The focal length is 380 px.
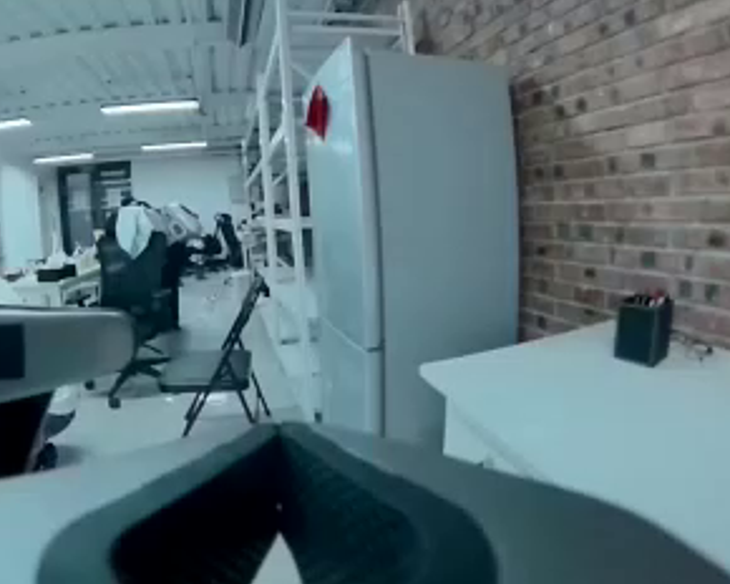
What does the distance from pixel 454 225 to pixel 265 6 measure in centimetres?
218.4

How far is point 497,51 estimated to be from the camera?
3.854 ft

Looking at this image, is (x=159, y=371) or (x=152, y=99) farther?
(x=152, y=99)

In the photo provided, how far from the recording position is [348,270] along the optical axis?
110.6 cm

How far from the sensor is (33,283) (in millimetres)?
1658

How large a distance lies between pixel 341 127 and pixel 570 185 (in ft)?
2.254

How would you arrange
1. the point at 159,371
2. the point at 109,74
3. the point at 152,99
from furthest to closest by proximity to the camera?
the point at 152,99 → the point at 109,74 → the point at 159,371

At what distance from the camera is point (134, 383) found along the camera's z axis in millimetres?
2193

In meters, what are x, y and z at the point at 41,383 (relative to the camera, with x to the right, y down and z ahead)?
(-0.112, 0.038, 0.105)

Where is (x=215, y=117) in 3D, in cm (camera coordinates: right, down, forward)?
(-151.5, -180.5, 343.9)

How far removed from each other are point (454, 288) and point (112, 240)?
7.143 feet

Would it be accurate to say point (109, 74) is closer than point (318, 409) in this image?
No

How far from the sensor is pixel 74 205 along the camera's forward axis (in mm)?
3186

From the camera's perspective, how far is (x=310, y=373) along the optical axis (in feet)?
5.320

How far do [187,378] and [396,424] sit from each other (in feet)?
2.893

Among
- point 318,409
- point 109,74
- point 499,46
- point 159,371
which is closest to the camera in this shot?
point 499,46

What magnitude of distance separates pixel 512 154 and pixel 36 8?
3426 millimetres

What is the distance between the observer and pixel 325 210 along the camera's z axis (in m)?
1.224

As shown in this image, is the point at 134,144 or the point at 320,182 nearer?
the point at 320,182

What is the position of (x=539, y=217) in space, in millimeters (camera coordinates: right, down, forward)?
(567, -223, 1194)

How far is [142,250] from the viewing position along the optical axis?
218.6 cm

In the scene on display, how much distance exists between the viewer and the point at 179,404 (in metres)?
2.005

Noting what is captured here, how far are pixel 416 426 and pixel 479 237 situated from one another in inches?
23.41
